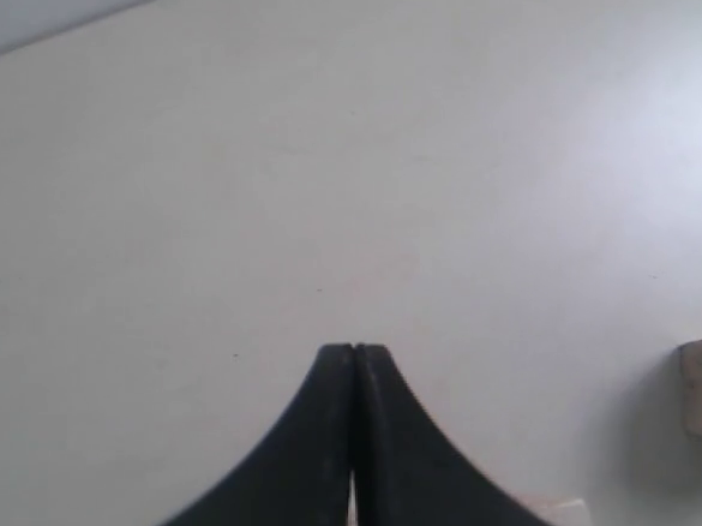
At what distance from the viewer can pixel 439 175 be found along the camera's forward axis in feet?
0.864

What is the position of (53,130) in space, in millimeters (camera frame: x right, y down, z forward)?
(-112, -50, 221)

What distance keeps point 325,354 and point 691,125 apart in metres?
0.295

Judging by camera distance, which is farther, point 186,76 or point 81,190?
point 186,76

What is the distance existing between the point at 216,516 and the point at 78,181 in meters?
0.186

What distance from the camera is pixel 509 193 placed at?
27.0 centimetres

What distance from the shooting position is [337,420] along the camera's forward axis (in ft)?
0.288

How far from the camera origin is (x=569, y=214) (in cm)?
27.6

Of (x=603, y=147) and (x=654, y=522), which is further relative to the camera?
(x=603, y=147)

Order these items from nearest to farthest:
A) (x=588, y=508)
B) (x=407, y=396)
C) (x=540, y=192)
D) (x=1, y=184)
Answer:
1. (x=407, y=396)
2. (x=1, y=184)
3. (x=588, y=508)
4. (x=540, y=192)

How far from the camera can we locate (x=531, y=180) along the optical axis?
0.277 m

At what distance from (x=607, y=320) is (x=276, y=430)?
21.7 centimetres

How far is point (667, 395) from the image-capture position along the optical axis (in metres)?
0.259

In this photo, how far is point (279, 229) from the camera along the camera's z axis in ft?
0.767

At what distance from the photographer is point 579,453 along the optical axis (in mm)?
239

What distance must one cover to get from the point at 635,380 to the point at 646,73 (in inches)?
6.76

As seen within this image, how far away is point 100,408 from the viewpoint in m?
0.197

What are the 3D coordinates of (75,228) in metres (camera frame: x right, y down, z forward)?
(-0.099, -0.012, 0.212)

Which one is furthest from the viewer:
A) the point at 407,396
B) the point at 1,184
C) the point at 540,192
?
the point at 540,192

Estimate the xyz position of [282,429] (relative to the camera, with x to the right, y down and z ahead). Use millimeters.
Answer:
(-10, 23, 85)

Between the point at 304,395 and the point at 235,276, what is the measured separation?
13.4 cm

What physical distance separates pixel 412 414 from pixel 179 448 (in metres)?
0.133

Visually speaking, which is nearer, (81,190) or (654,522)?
(81,190)
